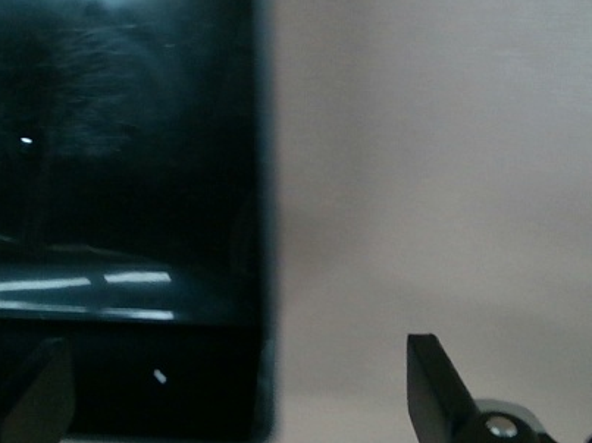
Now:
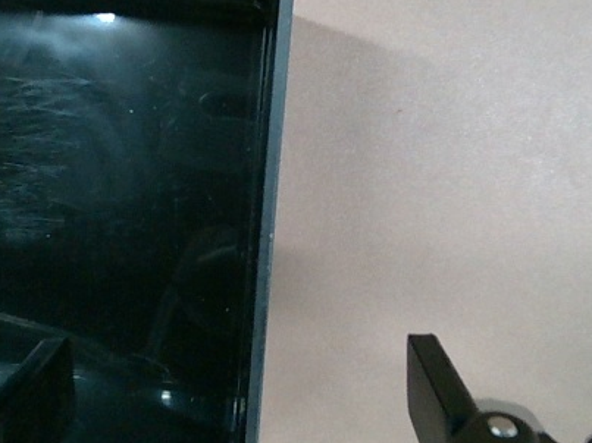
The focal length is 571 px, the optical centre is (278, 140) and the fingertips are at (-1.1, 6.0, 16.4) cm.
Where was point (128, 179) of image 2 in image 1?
[173, 100]
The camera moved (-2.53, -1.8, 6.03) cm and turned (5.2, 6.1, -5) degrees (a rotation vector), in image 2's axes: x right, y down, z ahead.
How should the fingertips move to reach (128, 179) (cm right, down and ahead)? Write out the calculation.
Same point in image 1: (173, 100)
Lens distortion: small
Corrected for the turn = (173, 100) rotated by (-5.2, -6.1, 5) degrees = (111, 140)
Parallax in y = 140 − 179 = -39 px
Pixels from centre = 140 − 140 = 0 px
Depth = (focal length × move down − pixels from centre × move ahead) / parallax = (571 × (-1.8) − 0 × 6.03) / (-39) = (-1027.8 − 0) / (-39) = -1027.8 / (-39) = 26.4 cm
Right of the camera = (x − centre x) × depth / focal length = (128 − 278) × 26.4 / 571 = -6.9 cm
Down from the camera = (y − centre y) × depth / focal length = (179 − 140) × 26.4 / 571 = 1.8 cm
Offset = (right, down, depth) − fingertips = (-6.9, 1.8, 26.4) − (-1.1, 6.0, 16.4) = (-5.8, -4.2, 10.0) cm
Would closing now pinch that exact spot? no
